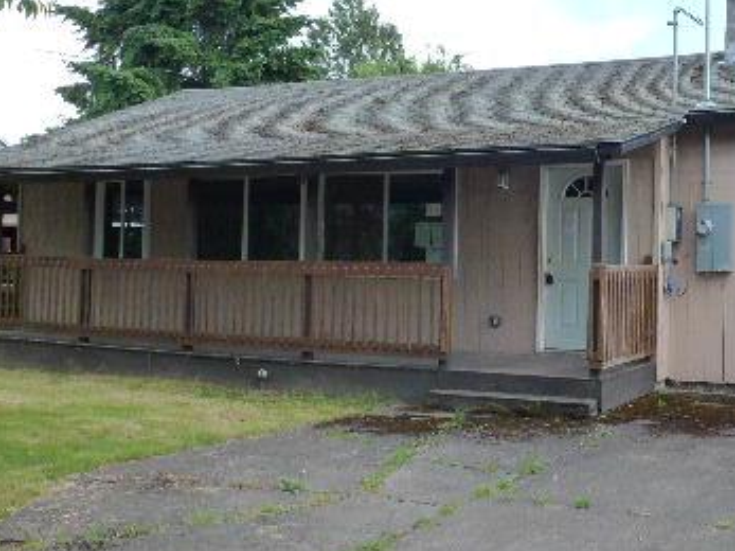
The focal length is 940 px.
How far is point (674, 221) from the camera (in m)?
10.134
